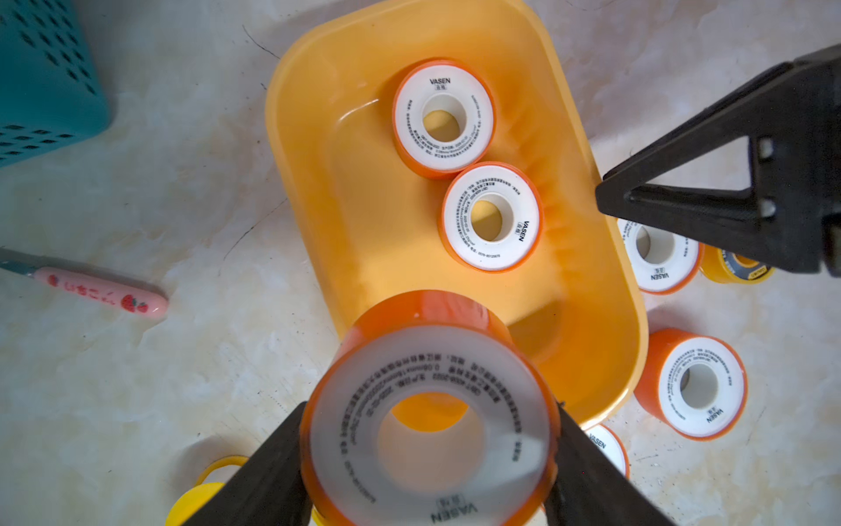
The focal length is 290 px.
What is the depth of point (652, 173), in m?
0.142
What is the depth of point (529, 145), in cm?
20.2
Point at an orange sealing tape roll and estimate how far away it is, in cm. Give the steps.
Pixel: (506, 441)
Edges: (305, 408), (557, 408)
Apparent size = 557 - 305 = 252 px
Actual size: about 6.0 cm
Distance from the camera = focal length * actual size / apparent size = 290 * 6.0 / 252 = 6.9 cm
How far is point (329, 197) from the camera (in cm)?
20.4
